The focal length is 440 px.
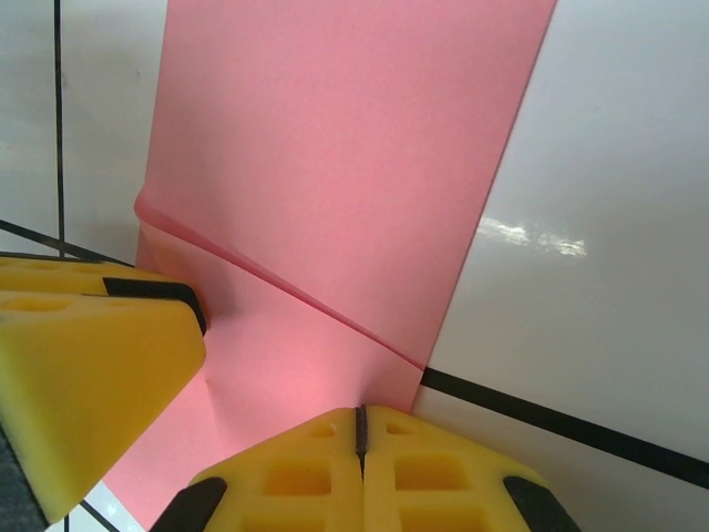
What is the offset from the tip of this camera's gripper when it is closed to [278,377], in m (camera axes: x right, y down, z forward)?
(-0.021, -0.008, 0.015)

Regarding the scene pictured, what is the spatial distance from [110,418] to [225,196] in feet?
0.185

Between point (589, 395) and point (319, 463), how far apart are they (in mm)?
46

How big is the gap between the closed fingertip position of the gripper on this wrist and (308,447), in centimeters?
2.3

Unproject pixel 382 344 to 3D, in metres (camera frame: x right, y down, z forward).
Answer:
(0.006, 0.015, 0.091)

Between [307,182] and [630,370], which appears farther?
[307,182]

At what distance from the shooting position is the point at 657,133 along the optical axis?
63 millimetres

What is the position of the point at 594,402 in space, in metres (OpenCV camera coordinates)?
(0.039, 0.022, 0.071)

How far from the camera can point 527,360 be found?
76mm

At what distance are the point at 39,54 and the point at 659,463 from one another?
20.6cm

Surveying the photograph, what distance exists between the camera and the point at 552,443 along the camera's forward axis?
0.247 ft

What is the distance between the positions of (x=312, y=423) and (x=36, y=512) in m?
0.047

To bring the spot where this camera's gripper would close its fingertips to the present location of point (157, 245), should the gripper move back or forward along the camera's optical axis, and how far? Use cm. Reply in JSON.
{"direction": "forward", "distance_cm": 3.4}

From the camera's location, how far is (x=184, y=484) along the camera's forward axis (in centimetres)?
13.4

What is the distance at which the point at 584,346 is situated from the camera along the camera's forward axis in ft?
0.232

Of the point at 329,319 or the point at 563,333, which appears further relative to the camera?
the point at 329,319

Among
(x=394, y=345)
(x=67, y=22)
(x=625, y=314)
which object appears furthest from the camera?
(x=67, y=22)

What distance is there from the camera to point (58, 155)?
15.1 centimetres

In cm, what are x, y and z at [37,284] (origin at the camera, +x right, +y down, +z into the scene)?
(-7.5, 0.3, 10.3)

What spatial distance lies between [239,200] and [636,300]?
85 millimetres

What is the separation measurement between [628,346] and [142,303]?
9.0cm

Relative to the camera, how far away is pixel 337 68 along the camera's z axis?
8.9 cm

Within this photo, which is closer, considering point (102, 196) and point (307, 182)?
point (307, 182)

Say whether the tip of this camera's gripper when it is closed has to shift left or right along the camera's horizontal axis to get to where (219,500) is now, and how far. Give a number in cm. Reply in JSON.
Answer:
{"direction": "left", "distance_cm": 2.0}

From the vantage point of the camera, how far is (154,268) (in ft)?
0.424

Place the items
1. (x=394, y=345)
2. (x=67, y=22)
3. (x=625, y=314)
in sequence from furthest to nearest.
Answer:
(x=67, y=22) → (x=394, y=345) → (x=625, y=314)

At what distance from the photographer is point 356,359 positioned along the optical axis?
0.095 metres
